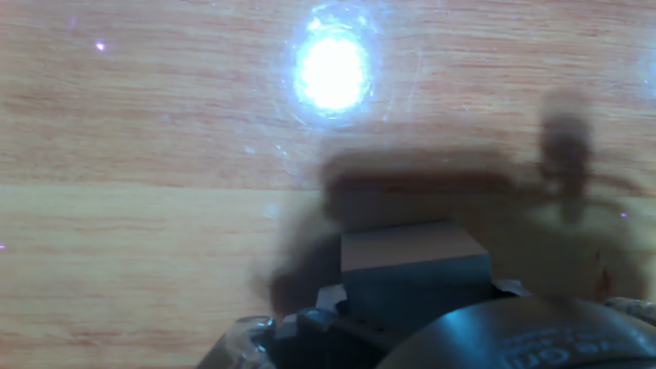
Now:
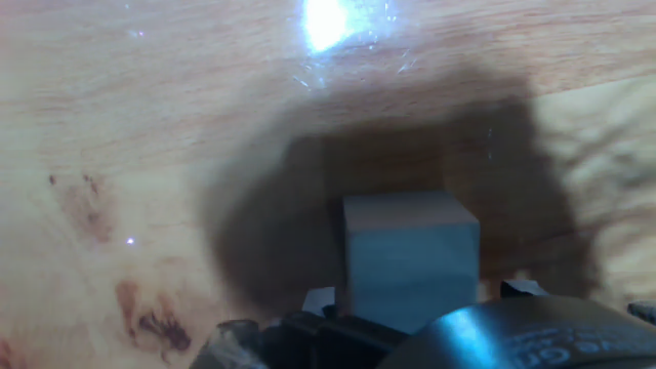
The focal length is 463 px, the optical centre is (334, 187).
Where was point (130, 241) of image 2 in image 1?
out of view
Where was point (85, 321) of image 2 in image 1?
out of view
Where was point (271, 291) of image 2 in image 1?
out of view
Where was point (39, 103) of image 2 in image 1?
out of view
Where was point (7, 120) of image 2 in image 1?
out of view
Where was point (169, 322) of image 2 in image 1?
out of view
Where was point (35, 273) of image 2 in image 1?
out of view
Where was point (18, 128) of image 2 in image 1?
out of view
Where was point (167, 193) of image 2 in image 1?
out of view
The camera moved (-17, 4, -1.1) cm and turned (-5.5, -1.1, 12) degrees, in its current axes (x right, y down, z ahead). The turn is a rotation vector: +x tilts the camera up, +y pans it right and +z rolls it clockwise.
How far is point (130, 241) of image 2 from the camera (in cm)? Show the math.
Match in image 1: out of view, so can't triangulate
Depth by eye ≈ 27.0 cm
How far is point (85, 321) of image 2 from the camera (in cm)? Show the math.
Match in image 1: out of view, so can't triangulate
Depth by eye ≈ 28.2 cm
